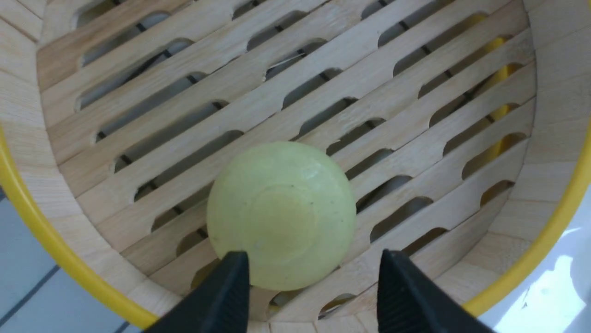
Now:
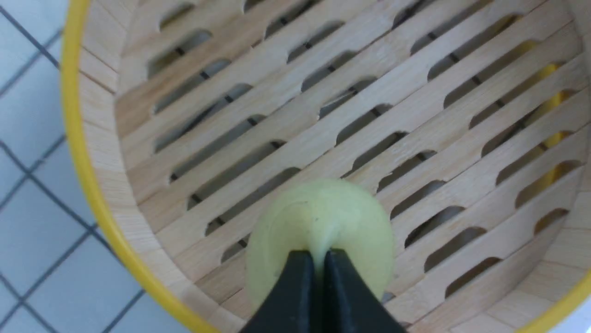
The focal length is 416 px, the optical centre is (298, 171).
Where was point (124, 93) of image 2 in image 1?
[48, 42]
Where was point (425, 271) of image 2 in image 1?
[371, 241]
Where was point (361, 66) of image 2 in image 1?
[311, 28]
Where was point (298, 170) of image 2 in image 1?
[241, 133]
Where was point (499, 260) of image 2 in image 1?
[446, 230]
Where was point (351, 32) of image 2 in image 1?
out of view
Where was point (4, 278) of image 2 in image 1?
out of view
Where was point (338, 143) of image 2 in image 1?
[284, 107]
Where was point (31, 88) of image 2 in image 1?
out of view
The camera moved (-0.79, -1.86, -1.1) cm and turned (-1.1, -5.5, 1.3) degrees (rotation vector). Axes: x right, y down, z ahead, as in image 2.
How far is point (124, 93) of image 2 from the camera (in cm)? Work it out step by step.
In image 1: (48, 42)
Lens distortion: small
With the camera's turn undone = (48, 42) rotated by (1.1, 5.5, -1.3) degrees = (96, 45)
Parallax in y = 45 − 93 = -48 px
Pixels from centre = 45 − 171 = -126 px
Depth = (focal length × move down − pixels from centre × move ahead) ÷ parallax = (416 × (-1.86) − (-126) × (-1.1)) ÷ (-48) = (-773.76 − 138.6) ÷ (-48) = -912.36 ÷ (-48) = 19.0 cm
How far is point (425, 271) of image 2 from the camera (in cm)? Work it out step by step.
In image 1: (371, 241)
Lens distortion: small
With the camera's turn undone = (371, 241) rotated by (1.1, 5.5, -1.3) degrees = (414, 232)
Parallax in y = 232 − 271 = -39 px
Pixels from centre = 232 − 171 = 61 px
Depth = (focal length × move down − pixels from centre × move ahead) ÷ parallax = (416 × (-1.86) − 61 × (-1.1)) ÷ (-39) = (-773.76 − (-67.1)) ÷ (-39) = -706.66 ÷ (-39) = 18.1 cm
